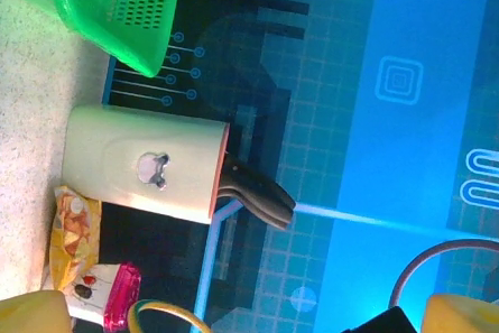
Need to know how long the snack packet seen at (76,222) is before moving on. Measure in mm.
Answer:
Probably 109 mm.
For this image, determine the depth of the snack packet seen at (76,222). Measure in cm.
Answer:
I'd estimate 54.9 cm.
